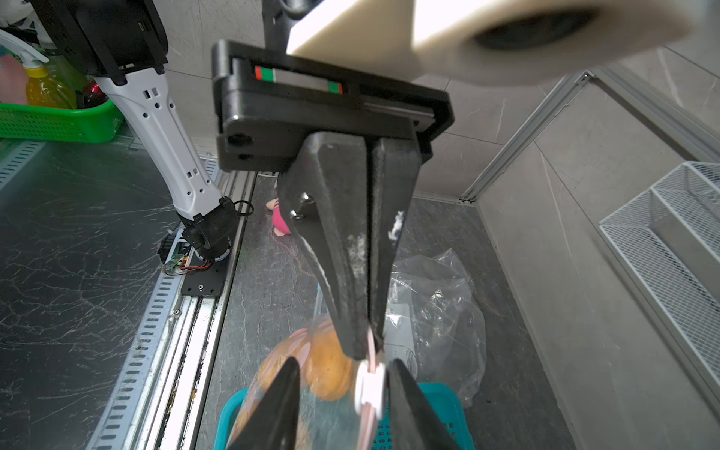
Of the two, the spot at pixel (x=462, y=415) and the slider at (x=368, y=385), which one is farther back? The spot at pixel (x=462, y=415).
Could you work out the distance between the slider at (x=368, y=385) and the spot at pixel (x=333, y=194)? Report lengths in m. 0.065 m.
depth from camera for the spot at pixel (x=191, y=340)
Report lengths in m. 0.443 m.
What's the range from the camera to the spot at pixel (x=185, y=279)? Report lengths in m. 0.486 m.
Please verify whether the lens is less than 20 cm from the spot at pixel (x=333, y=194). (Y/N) Y.
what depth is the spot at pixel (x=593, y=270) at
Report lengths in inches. 20.9 in.
